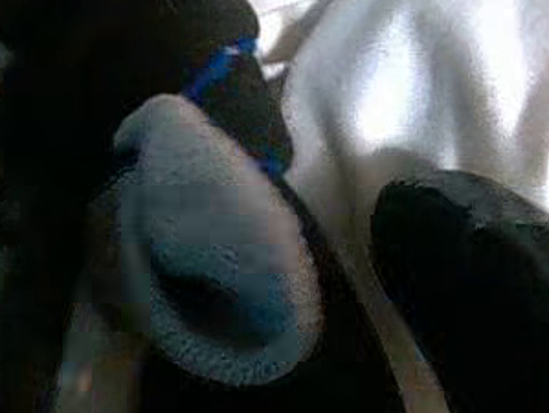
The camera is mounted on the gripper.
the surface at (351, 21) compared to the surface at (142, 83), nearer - the surface at (142, 83)
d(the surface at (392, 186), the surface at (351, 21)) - 0.031 meters
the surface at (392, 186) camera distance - 0.097 meters
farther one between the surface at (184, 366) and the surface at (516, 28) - the surface at (516, 28)
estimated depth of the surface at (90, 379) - 0.090 meters
